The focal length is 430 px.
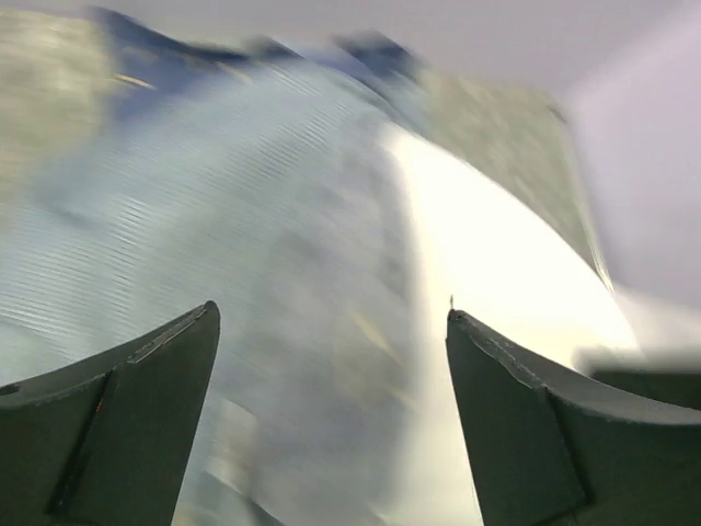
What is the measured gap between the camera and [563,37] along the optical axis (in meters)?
0.581

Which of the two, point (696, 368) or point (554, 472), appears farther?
point (696, 368)

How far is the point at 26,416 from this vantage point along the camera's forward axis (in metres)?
0.062

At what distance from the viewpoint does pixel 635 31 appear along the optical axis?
0.595 metres

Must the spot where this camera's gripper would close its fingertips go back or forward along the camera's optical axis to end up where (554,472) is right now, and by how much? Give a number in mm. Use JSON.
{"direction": "back", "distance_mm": 78}

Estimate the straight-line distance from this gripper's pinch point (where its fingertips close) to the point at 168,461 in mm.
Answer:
66

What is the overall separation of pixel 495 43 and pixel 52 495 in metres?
0.649

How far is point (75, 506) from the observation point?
0.075 metres

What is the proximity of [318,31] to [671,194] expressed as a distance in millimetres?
526

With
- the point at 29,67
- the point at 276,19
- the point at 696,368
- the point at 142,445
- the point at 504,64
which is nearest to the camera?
the point at 142,445

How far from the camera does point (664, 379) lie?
259 mm

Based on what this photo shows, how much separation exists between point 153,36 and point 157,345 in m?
0.444

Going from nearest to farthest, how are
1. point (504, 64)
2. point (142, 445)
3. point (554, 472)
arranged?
point (554, 472) < point (142, 445) < point (504, 64)

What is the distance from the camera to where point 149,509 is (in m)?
0.100

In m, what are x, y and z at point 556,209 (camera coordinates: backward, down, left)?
(-0.629, -0.082, -0.307)

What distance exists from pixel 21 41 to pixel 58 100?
62 mm

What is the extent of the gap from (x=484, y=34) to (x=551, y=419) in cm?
59.2

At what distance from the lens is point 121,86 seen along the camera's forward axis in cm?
40.8

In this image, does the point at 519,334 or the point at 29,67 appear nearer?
the point at 519,334

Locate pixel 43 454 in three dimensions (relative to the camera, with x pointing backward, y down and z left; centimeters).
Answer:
(-6.6, 2.9, 4.7)

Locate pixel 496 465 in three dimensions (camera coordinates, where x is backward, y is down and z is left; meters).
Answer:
(-0.099, 0.046, -0.034)

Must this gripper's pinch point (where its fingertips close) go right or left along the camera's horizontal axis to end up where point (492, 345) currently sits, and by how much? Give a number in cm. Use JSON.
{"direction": "right", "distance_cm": 4.2}

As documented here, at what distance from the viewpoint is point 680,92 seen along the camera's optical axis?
1.882 feet

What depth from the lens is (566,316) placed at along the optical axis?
0.943ft

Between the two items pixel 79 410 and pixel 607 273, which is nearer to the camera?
pixel 79 410

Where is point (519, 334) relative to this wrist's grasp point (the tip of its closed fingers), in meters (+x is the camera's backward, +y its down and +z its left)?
(-0.137, 0.028, -0.120)

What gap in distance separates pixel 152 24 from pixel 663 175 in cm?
67.8
